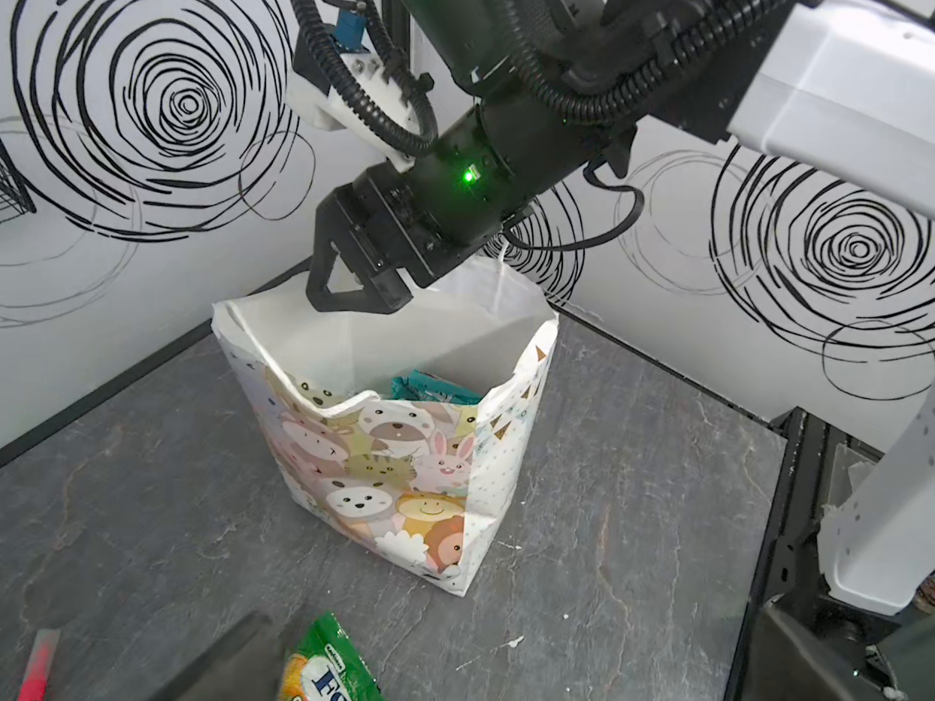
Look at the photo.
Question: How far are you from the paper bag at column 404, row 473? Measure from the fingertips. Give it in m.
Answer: Roughly 0.290 metres.

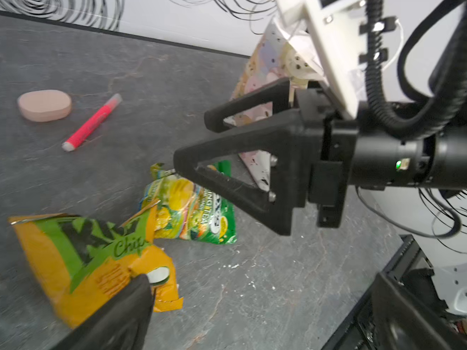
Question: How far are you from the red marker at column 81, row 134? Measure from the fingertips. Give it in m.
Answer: Roughly 0.394 metres.

